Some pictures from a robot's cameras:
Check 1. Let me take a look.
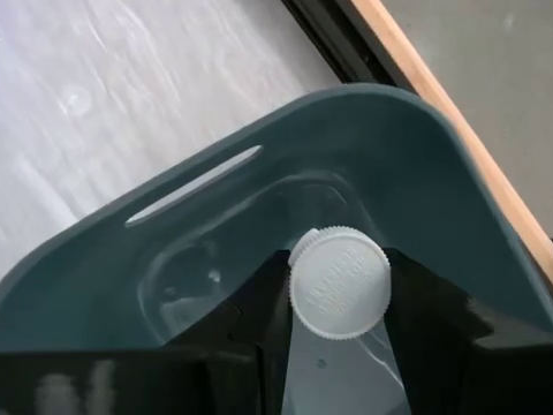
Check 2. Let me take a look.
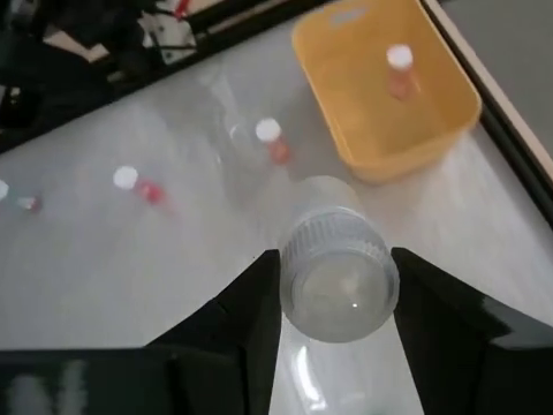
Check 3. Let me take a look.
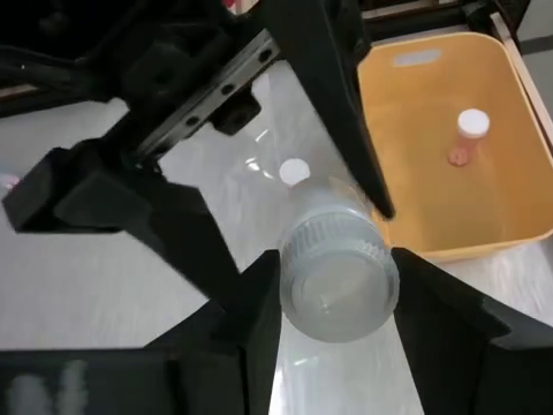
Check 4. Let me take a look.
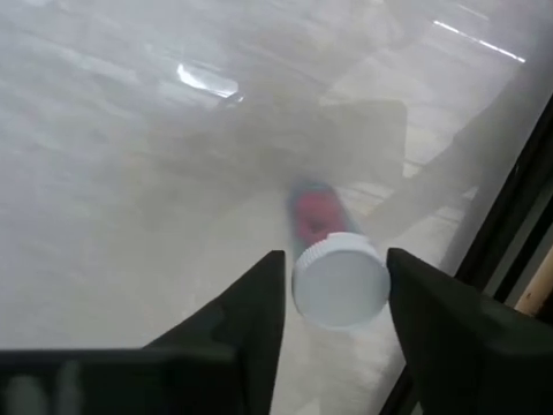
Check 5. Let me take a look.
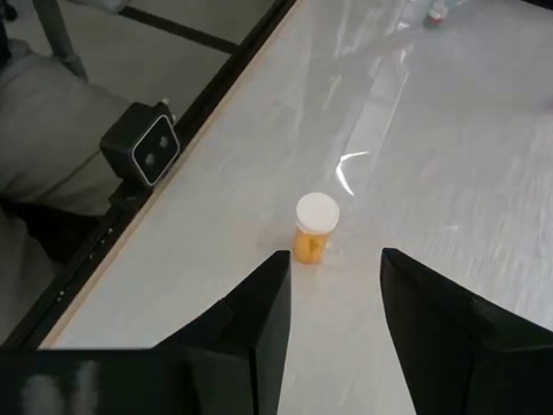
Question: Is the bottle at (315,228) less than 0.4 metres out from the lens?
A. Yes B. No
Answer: A

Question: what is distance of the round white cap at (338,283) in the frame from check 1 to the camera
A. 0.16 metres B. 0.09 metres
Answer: B

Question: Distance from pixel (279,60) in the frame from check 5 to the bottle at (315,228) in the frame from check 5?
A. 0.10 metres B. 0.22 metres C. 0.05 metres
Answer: B

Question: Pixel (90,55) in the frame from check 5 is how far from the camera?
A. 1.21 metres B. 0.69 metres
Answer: A

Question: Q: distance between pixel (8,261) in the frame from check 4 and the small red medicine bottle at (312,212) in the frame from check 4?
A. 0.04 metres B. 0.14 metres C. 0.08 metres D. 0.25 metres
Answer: B

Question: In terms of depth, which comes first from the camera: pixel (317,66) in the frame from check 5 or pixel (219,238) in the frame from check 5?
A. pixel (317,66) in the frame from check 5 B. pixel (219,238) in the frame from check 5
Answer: B

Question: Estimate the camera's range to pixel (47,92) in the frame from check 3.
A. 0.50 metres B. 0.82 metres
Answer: A

